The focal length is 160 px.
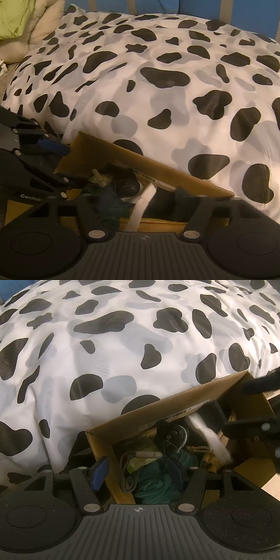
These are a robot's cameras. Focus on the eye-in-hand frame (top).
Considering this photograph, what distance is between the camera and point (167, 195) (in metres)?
0.244

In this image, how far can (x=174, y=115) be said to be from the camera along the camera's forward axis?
10.21 inches

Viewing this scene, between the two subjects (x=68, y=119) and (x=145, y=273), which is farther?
(x=68, y=119)

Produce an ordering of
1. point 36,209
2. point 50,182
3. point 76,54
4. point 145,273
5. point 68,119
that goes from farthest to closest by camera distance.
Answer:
point 76,54
point 68,119
point 50,182
point 36,209
point 145,273

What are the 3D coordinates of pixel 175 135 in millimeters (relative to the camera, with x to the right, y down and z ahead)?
(56, -8, 251)

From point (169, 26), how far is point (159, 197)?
517 millimetres

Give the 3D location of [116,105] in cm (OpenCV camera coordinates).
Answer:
(-4.3, -6.3, 29.2)

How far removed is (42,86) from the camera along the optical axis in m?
0.397

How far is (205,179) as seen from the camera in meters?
0.230

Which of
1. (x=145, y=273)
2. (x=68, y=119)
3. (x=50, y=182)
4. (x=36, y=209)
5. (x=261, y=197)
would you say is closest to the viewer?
(x=145, y=273)

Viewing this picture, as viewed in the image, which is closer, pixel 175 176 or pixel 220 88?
pixel 175 176

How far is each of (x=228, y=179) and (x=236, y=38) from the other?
1.394 ft

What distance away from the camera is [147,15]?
53.7cm

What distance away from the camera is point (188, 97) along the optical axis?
0.273 metres

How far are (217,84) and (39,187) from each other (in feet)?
1.083

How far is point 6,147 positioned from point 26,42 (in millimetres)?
752

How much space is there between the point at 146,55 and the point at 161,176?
300mm

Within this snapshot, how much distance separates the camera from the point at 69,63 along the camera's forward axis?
0.411 m

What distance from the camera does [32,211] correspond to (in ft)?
0.218

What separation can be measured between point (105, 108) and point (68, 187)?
17.8cm

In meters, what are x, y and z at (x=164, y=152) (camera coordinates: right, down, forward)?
(0.039, 0.021, 0.254)

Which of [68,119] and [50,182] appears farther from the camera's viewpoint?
[68,119]

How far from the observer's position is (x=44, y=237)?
0.046 m
